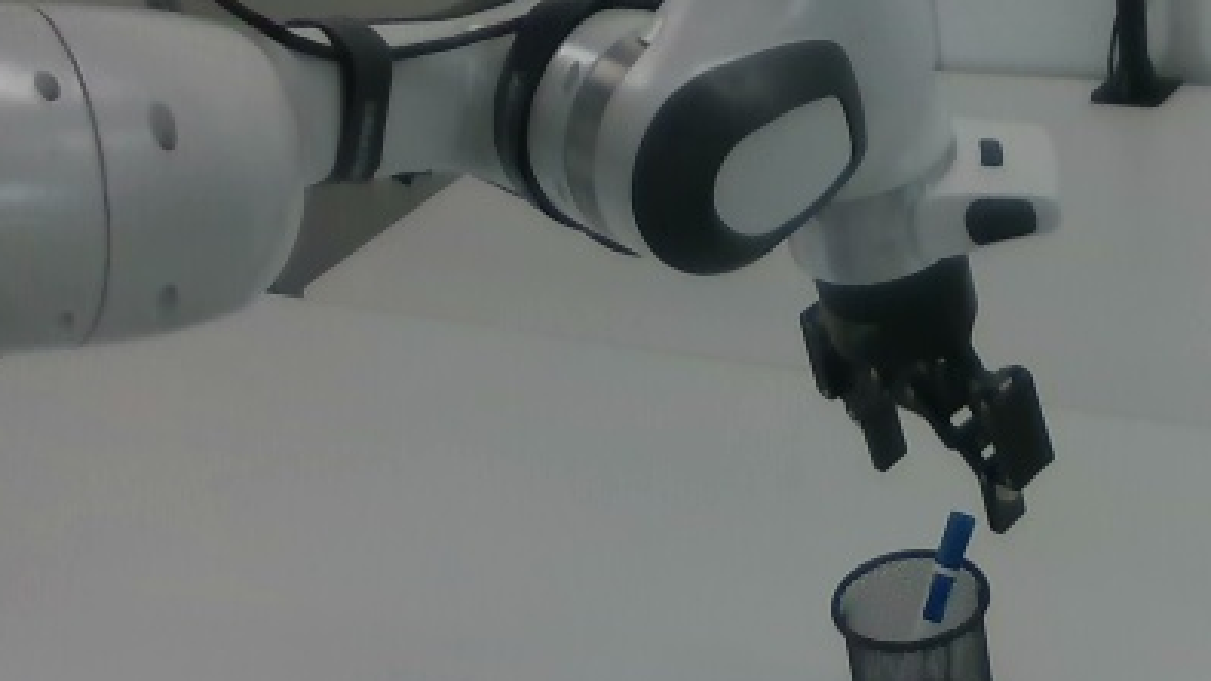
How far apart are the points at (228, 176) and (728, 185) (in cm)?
20.8
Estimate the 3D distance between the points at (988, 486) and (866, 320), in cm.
11.7
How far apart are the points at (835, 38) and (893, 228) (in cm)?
10.0
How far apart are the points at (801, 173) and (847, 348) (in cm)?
15.1
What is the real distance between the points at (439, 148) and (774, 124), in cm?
15.3
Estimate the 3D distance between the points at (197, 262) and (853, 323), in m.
0.350
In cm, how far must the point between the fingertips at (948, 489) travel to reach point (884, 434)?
4.7
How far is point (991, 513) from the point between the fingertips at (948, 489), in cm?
4.9
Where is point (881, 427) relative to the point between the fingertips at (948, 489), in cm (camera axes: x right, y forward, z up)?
-3.6, 0.8, 3.3
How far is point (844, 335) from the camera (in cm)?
88.7
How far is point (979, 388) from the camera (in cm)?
89.3
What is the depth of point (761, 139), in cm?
73.6
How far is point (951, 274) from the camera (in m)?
0.872
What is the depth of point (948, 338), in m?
0.886
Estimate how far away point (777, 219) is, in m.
0.757
